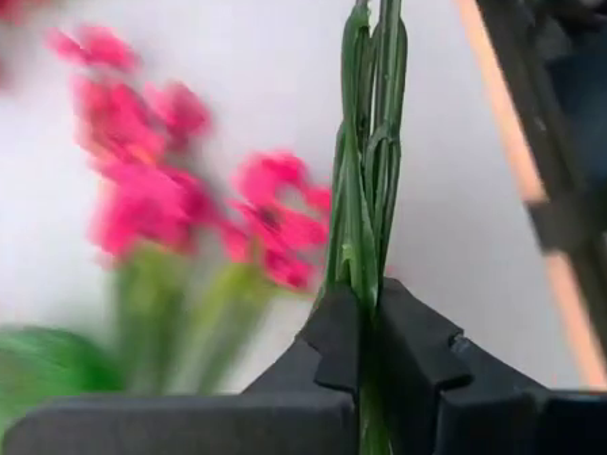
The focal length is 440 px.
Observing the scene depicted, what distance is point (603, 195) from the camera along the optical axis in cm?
20.1

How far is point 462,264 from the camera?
0.676ft

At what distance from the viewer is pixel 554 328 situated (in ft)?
0.649

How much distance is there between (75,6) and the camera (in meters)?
0.246

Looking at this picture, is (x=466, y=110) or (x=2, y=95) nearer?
(x=466, y=110)

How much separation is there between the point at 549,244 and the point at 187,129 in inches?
7.26

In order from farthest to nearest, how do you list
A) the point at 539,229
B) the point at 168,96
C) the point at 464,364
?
the point at 168,96, the point at 539,229, the point at 464,364

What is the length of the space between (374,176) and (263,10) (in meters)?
0.176

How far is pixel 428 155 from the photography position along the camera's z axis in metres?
0.211

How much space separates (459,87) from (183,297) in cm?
17.1

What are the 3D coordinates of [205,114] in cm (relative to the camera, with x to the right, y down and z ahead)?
(-5.1, -5.8, 23.0)

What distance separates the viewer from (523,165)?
20.3 centimetres

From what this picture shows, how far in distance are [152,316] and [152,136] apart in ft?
0.292

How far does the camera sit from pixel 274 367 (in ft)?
0.213

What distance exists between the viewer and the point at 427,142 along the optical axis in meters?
0.211

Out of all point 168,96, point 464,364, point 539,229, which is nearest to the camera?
point 464,364

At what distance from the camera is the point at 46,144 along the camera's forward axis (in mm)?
246

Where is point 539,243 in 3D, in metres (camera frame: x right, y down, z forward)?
(0.111, 0.007, 0.200)

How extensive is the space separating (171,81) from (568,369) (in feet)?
0.796

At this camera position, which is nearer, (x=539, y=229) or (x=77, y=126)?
(x=539, y=229)

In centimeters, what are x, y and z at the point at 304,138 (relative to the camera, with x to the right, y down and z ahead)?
(0.1, -4.5, 22.2)

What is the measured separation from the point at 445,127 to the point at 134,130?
15.3 centimetres

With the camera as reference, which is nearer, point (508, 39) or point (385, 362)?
point (385, 362)
